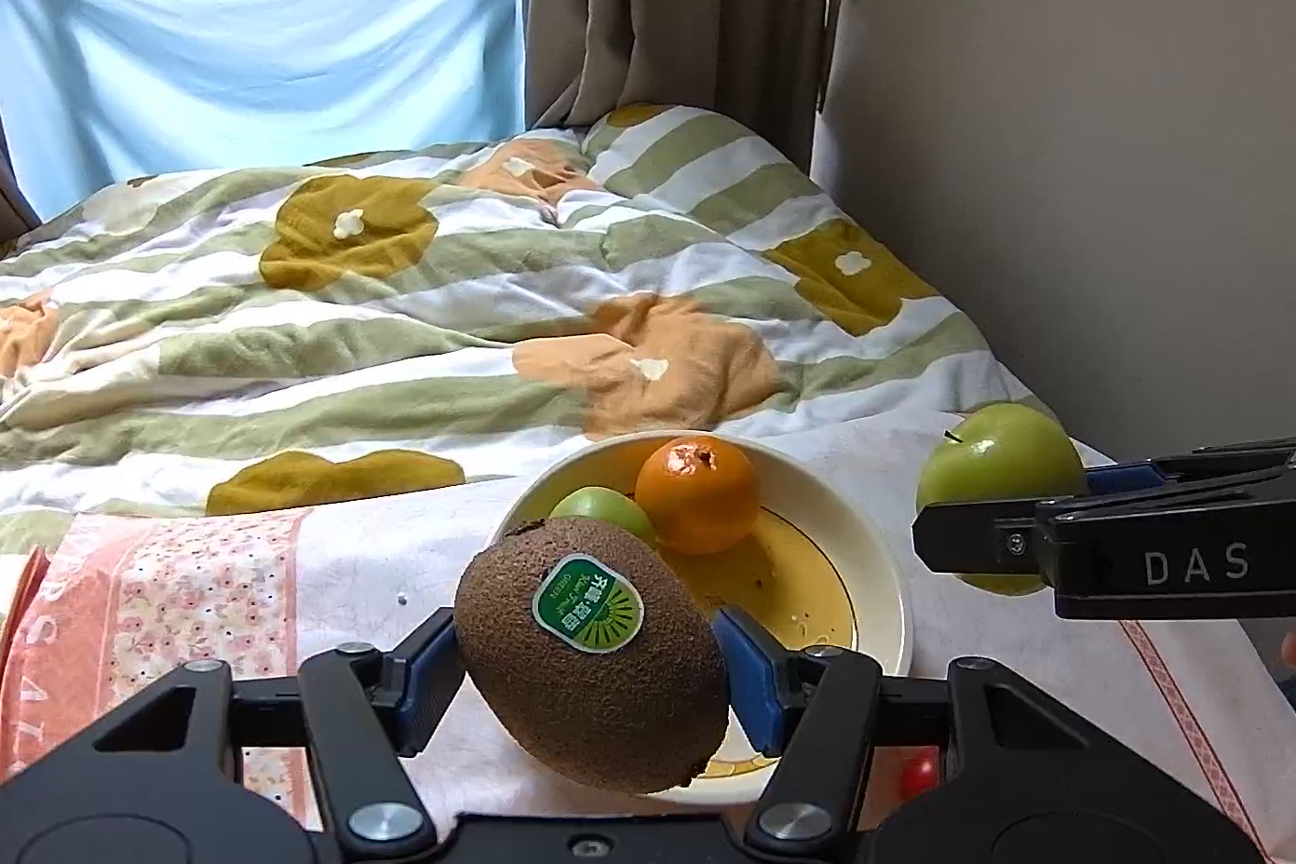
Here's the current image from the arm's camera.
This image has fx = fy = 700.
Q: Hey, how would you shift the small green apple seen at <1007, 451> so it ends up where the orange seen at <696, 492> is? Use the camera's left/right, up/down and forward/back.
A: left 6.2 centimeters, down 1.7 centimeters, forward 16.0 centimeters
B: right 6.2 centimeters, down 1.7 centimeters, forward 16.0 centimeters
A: A
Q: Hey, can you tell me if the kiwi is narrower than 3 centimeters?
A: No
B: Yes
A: A
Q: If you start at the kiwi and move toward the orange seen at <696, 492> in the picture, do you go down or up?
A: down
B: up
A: B
